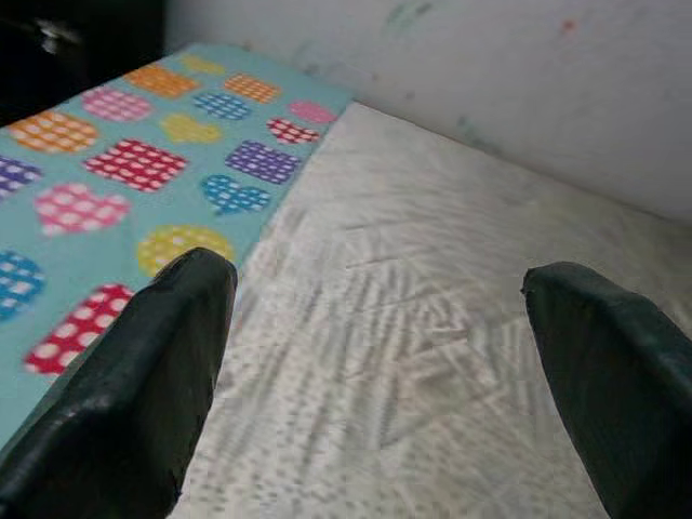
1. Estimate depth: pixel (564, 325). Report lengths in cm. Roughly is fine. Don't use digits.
nine centimetres
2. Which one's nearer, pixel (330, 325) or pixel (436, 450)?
pixel (436, 450)
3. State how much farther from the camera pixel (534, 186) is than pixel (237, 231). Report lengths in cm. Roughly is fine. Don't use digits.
fifty-six centimetres
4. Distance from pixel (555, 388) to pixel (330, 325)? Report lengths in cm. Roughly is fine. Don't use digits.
fifty-three centimetres
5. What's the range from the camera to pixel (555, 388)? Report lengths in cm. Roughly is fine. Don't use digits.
nine centimetres
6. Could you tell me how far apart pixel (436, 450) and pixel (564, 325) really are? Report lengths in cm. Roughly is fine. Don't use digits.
forty-eight centimetres
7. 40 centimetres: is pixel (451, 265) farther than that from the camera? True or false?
true
